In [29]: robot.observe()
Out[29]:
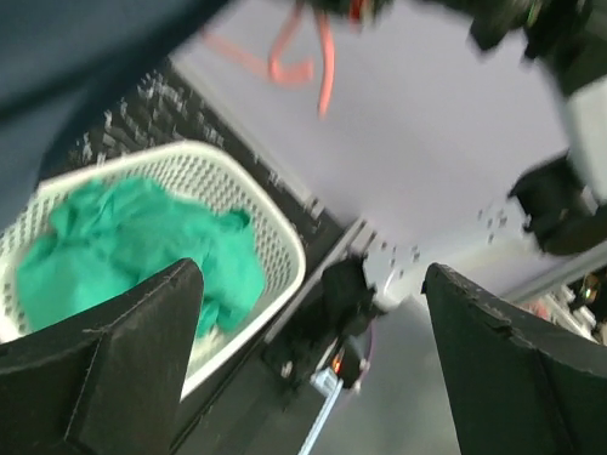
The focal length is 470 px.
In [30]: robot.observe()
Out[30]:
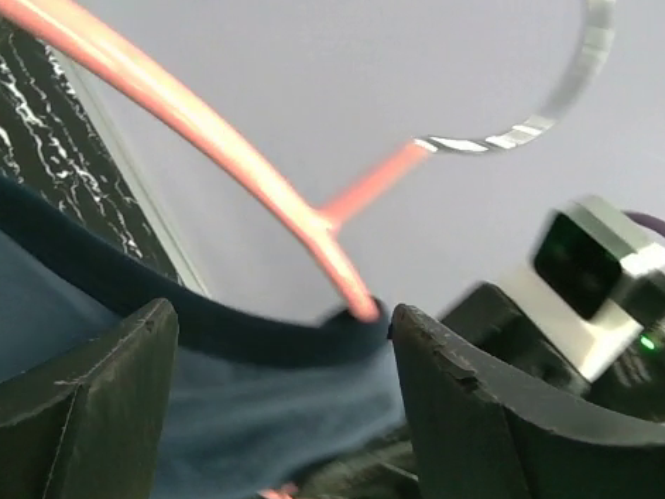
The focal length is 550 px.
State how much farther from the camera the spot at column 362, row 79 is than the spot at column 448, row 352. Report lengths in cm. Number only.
58.9
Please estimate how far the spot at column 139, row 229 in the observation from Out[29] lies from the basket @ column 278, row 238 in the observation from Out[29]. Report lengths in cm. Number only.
20.6
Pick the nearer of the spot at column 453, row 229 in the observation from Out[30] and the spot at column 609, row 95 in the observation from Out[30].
spot at column 609, row 95 in the observation from Out[30]
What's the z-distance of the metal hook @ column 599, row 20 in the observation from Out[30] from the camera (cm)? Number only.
59.8
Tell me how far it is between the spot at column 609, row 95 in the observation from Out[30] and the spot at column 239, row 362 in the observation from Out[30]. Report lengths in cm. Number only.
58.8
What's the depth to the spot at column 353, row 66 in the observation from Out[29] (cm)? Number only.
80.3
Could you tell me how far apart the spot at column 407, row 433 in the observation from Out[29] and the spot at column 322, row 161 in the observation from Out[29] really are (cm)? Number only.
49.6
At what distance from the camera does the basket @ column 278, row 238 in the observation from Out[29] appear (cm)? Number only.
64.4
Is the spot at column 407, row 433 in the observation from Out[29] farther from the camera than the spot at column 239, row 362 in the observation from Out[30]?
Yes.
